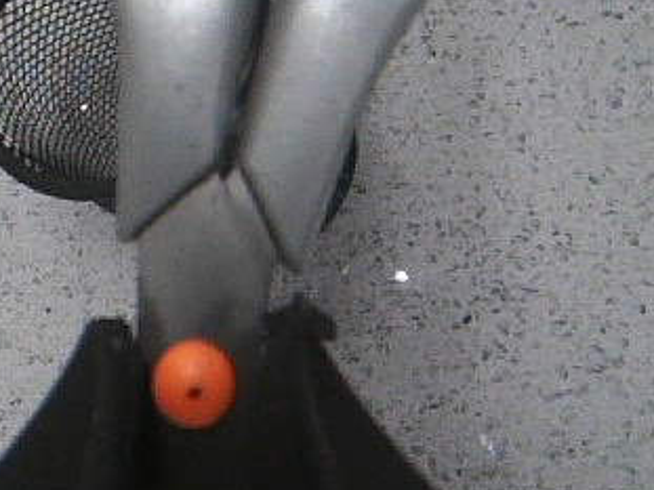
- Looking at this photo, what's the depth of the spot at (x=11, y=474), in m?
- About 0.081 meters.
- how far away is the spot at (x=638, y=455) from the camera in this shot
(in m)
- Close to 0.294 meters.
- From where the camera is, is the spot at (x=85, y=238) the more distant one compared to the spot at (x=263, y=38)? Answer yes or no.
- yes
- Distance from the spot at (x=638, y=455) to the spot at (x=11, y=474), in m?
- Roughly 0.240 meters.
